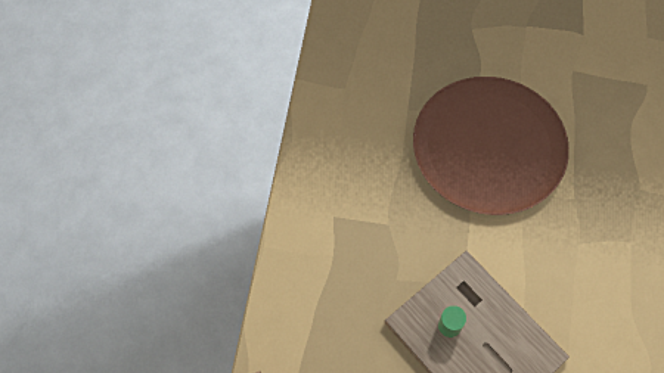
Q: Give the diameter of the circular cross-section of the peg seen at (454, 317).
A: ~1.8 centimeters
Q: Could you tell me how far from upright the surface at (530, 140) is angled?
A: ~90°
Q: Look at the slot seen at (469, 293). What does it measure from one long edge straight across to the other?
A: ~0.9 centimeters
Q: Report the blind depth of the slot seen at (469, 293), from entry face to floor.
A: ~0.9 centimeters
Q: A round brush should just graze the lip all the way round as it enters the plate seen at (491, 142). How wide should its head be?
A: ~13.1 centimeters
